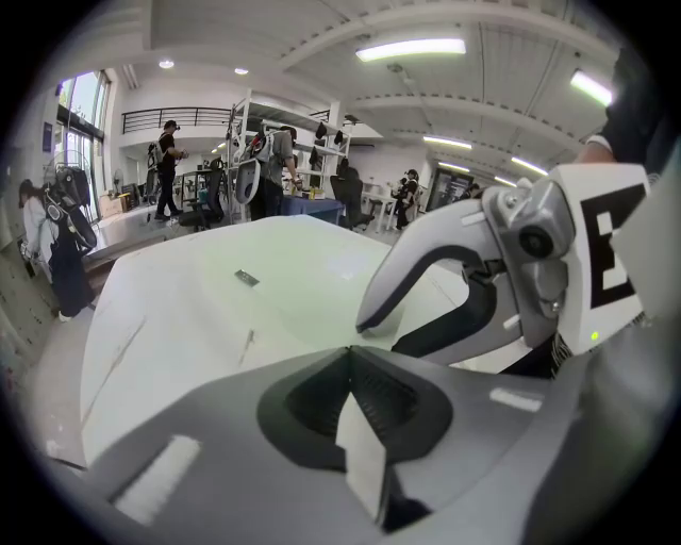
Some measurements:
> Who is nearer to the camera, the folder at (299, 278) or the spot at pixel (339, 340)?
Going with the spot at pixel (339, 340).
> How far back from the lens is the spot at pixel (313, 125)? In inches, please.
82.6 in, roughly.
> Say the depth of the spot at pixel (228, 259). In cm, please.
30.7 cm from the camera.
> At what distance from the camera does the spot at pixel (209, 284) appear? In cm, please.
Roughly 23.0 cm from the viewpoint.
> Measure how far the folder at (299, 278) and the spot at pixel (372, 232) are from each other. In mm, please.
About 3323 mm apart.
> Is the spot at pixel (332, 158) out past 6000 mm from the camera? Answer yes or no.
No.
